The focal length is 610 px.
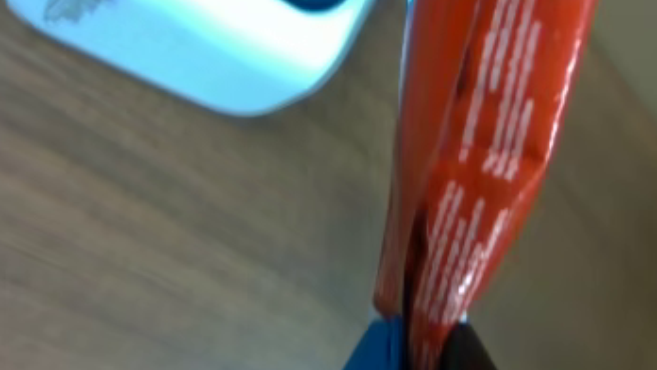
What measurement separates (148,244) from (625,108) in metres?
0.33

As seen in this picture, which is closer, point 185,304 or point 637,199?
point 185,304

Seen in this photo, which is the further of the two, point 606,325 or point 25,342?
point 606,325

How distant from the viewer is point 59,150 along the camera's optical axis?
209mm

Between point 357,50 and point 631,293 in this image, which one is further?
point 631,293

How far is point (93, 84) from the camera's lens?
0.701ft

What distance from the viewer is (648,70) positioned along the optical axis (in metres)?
0.39

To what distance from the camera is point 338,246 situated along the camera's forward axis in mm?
270

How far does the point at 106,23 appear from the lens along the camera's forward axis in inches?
7.43

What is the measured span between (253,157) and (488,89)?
179 mm

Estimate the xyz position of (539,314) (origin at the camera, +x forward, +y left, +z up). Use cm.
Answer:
(35.0, -12.3, -7.5)

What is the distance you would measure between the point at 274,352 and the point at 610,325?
252 millimetres

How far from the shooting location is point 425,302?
0.08m

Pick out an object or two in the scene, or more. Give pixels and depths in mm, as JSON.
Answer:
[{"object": "red packet", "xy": [484, 70], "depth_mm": 74}]

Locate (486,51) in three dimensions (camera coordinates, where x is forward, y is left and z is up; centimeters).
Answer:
(7.4, -2.0, 1.7)

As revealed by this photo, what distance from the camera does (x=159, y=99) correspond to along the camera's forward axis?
0.23m

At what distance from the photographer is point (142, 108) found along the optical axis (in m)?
0.22

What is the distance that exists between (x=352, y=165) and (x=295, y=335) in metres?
0.07
